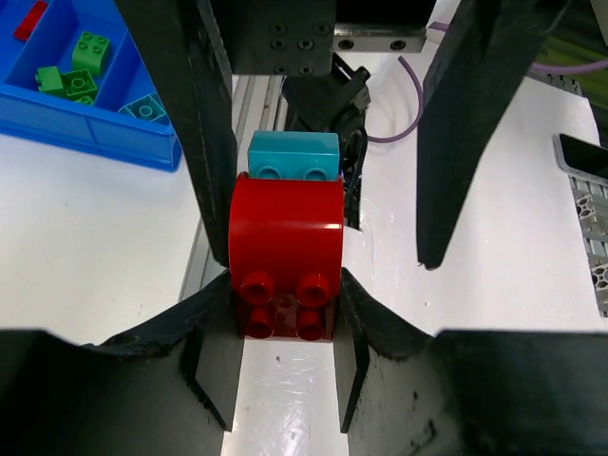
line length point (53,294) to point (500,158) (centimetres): 64
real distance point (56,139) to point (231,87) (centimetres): 35
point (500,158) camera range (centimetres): 60
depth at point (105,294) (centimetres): 37
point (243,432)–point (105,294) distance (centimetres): 19
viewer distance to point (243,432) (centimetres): 35
